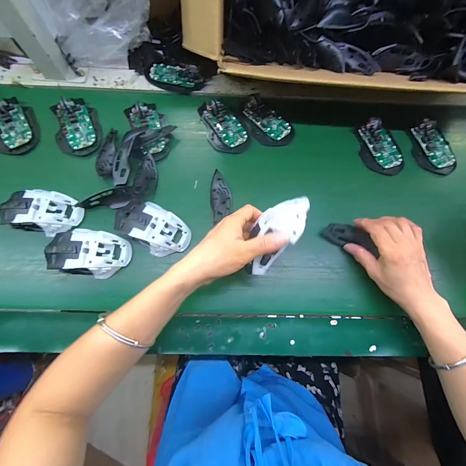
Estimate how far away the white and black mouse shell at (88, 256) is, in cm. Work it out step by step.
Edge pixels: (47, 244), (130, 261)
Physical span ≈ 12.3 cm
Apparent span = sqrt((130 - 47)^2 + (261 - 244)^2) = 85 px
Focal length ≈ 250 px
Distance = focal length * physical span / apparent span = 250 * 12.3 / 85 = 36.2 cm
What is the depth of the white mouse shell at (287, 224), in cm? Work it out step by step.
Edge pixels: (247, 267), (309, 204)
Physical span ≈ 10.7 cm
Apparent span = sqrt((309 - 247)^2 + (267 - 204)^2) = 88 px
Distance = focal length * physical span / apparent span = 250 * 10.7 / 88 = 30.4 cm
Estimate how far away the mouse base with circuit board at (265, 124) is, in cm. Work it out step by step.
Edge pixels: (244, 105), (288, 144)
Physical span ≈ 10.6 cm
Apparent span = sqrt((288 - 244)^2 + (144 - 105)^2) = 59 px
Distance = focal length * physical span / apparent span = 250 * 10.6 / 59 = 44.9 cm
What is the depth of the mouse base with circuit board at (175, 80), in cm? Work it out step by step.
Edge pixels: (145, 77), (205, 80)
Physical span ≈ 11.5 cm
Apparent span = sqrt((205 - 145)^2 + (80 - 77)^2) = 60 px
Distance = focal length * physical span / apparent span = 250 * 11.5 / 60 = 47.9 cm
